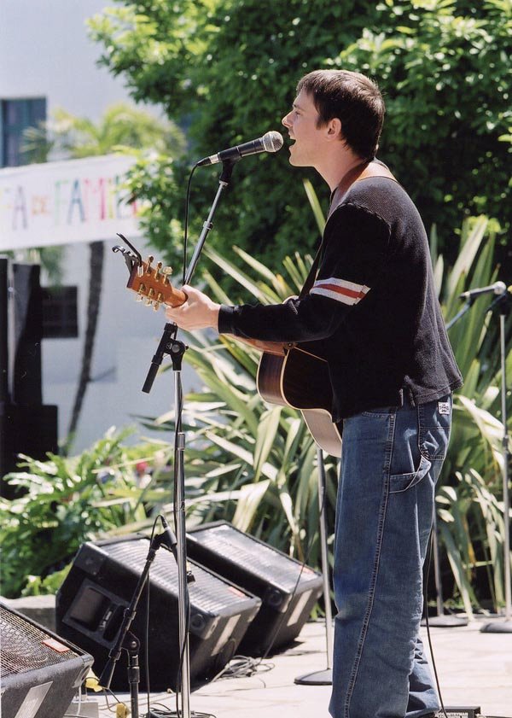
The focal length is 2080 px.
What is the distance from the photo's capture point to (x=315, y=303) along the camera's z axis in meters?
4.37

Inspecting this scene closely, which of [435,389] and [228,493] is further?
[228,493]

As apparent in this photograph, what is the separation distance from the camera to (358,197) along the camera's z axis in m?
4.41

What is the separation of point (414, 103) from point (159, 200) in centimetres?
419

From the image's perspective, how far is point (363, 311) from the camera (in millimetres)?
4484

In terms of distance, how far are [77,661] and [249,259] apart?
19.2 ft

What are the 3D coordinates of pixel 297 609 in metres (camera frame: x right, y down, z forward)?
(0.17, 1.04, 8.64)

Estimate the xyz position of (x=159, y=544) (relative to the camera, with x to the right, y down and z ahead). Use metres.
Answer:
(-0.27, 0.51, 5.72)

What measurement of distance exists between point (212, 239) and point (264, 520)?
7.57 meters

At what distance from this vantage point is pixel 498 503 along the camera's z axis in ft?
34.9

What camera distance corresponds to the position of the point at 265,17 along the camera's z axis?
14.8 meters

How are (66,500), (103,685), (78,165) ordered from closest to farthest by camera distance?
(103,685), (66,500), (78,165)

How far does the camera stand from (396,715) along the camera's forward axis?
4359 mm

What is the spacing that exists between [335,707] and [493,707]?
1918 millimetres

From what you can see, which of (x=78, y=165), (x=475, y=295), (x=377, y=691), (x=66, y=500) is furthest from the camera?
(x=78, y=165)

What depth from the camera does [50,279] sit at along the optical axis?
38.4m

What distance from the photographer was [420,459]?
4.48 metres

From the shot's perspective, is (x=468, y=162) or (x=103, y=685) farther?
(x=468, y=162)

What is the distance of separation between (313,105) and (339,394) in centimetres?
68

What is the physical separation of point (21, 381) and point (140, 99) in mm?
7516

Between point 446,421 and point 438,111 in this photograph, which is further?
point 438,111

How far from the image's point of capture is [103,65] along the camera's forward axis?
19.7 meters

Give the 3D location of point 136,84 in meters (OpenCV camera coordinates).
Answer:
(-1.06, -2.43, 18.44)
